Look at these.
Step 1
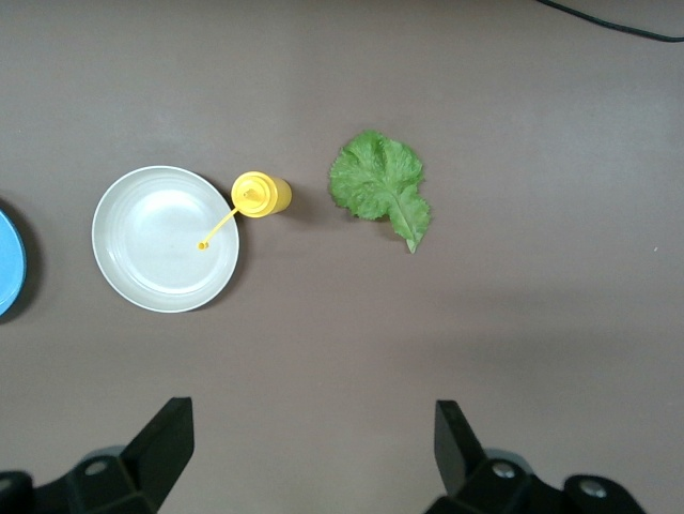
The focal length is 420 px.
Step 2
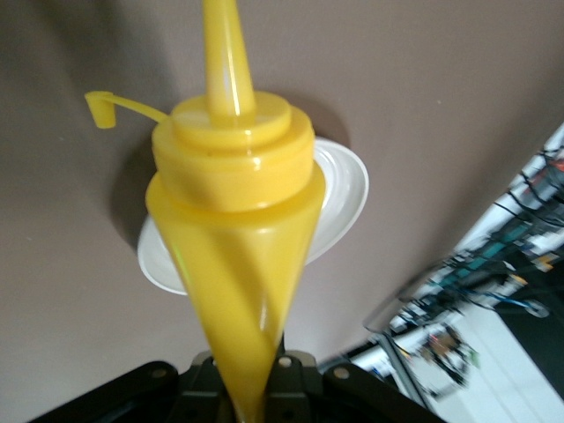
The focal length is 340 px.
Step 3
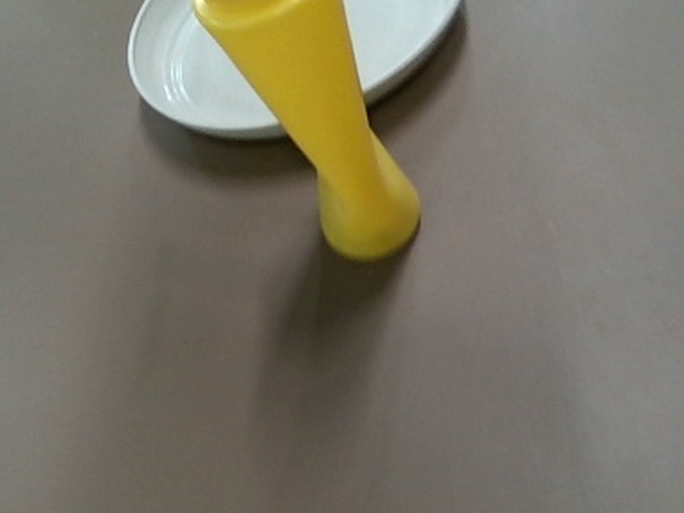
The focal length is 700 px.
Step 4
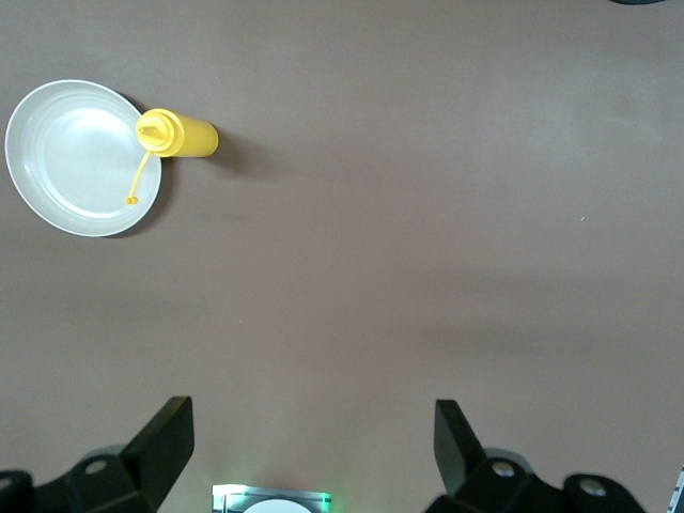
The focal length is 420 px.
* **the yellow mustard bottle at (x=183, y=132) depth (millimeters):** 423
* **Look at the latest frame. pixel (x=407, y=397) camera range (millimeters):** 644
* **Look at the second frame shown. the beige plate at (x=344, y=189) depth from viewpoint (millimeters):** 311
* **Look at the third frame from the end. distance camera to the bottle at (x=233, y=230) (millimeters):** 75
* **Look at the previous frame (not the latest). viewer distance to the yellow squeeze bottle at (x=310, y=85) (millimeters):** 218
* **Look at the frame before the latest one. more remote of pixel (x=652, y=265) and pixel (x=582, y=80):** pixel (x=582, y=80)
